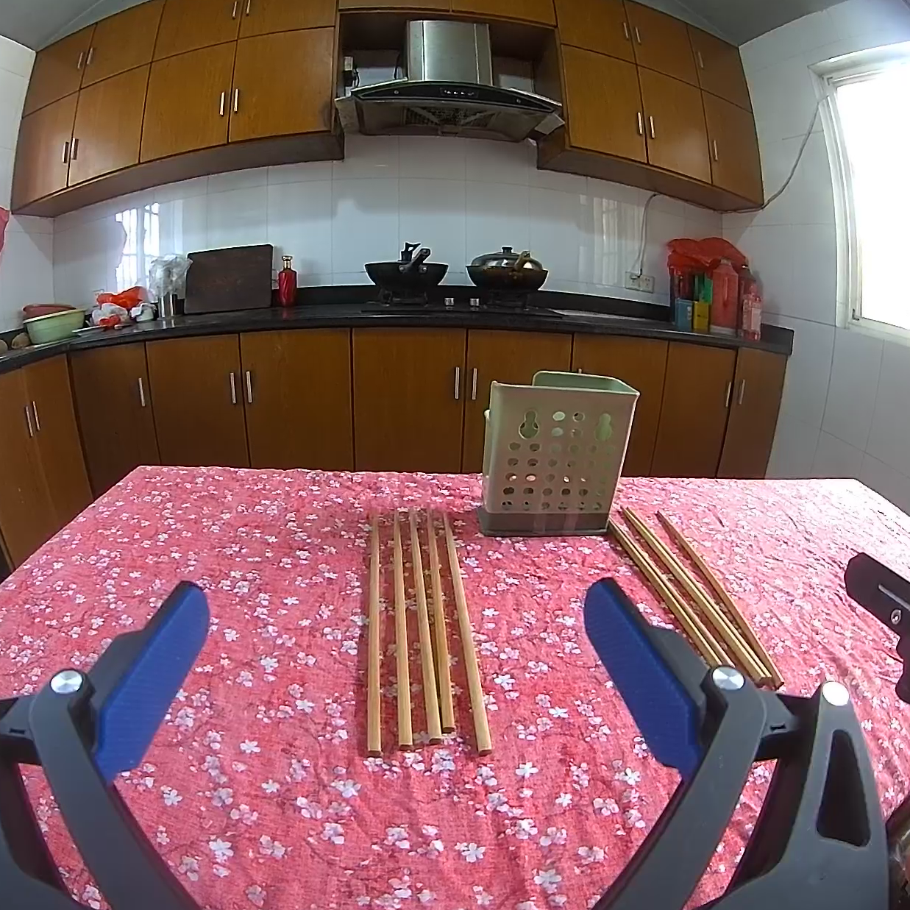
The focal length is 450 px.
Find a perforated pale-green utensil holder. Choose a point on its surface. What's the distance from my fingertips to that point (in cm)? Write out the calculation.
Where the fingertips would meet: pixel (398, 578), depth ≈ 13.1 cm
Perforated pale-green utensil holder: pixel (557, 433), depth ≈ 37.5 cm
Ahead = object depth - fingertip depth = 37.5 - 13.1 = 24.4 cm
Right of the fingertips ≈ 13.7 cm
Down from the fingertips ≈ -5.8 cm
Distance = √(ahead² + right² + down²) = √(24.4² + 13.7² + (-5.8)²) = 28.6 cm
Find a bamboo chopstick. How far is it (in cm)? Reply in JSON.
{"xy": [415, 543], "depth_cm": 39.4}
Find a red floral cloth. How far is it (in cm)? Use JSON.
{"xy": [260, 795], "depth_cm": 17.0}
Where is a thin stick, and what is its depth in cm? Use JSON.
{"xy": [452, 549], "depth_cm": 38.4}
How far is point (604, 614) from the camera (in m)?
0.098
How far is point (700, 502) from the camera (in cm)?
47.4
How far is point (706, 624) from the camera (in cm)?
27.5
